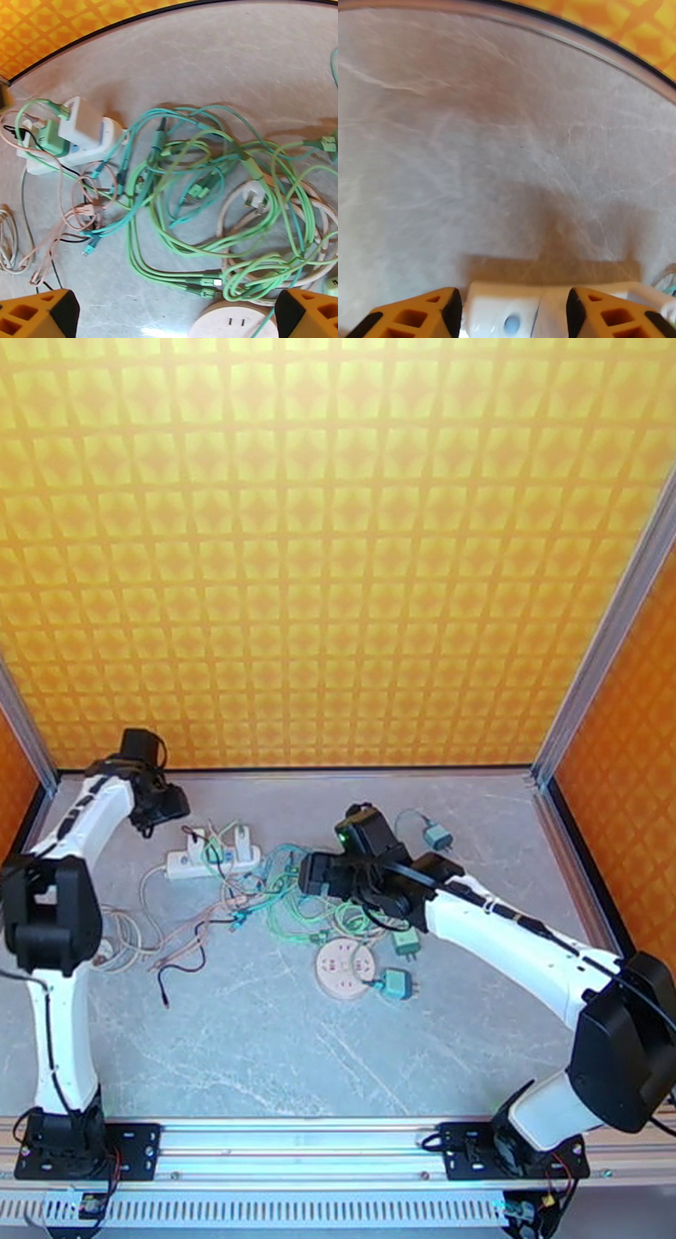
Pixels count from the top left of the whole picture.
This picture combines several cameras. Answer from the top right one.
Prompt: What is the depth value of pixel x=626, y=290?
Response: 17.8 centimeters

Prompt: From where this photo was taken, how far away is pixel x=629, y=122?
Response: 22.4 centimeters

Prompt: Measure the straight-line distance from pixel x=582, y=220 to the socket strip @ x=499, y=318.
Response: 11.6 centimeters

